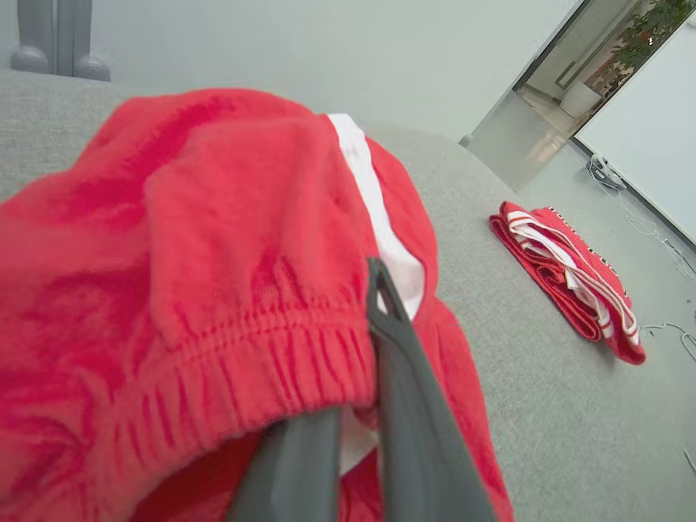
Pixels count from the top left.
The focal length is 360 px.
A string stretched from pixel (x=615, y=206) to pixel (x=568, y=60) would measure 206 cm.
The picture puts pixel (x=615, y=206) at a depth of 262 cm.
The distance from the camera to pixel (x=632, y=466) comes out to 25 cm.
A string stretched from pixel (x=632, y=466) to pixel (x=524, y=55) would measure 96 cm.
Along the optical axis, pixel (x=620, y=132) is offset behind pixel (x=631, y=231) by 72 cm.
The distance of pixel (x=631, y=231) from pixel (x=559, y=59) is about 229 cm.
The z-distance from the camera to pixel (x=568, y=60) is 366 cm.
By my estimate, pixel (x=559, y=59) is 361 cm from the camera.
